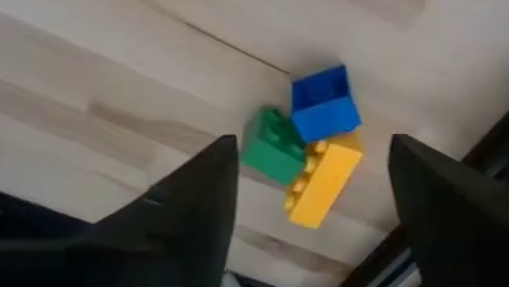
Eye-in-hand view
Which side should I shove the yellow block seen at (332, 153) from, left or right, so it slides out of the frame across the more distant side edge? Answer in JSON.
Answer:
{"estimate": "right"}
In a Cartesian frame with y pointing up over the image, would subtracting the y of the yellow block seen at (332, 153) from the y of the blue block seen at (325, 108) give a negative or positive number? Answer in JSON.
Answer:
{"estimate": "positive"}
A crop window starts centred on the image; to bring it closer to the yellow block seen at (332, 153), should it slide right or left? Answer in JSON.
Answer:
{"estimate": "right"}
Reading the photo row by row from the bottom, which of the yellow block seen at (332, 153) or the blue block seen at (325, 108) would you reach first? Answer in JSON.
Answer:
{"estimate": "the yellow block"}
